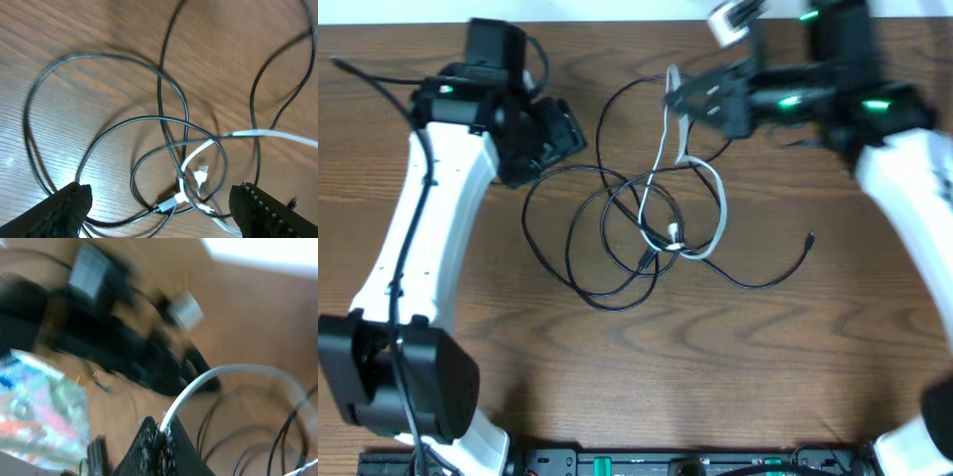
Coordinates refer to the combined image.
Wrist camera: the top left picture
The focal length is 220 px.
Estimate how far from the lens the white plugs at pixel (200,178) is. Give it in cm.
32.1 centimeters
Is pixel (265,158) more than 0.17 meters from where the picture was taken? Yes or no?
yes
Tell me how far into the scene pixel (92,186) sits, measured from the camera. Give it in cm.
27.3 centimeters
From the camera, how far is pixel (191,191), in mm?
321 millimeters
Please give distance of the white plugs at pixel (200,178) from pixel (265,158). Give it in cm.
12.1 centimeters
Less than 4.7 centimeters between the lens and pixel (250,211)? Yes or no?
no
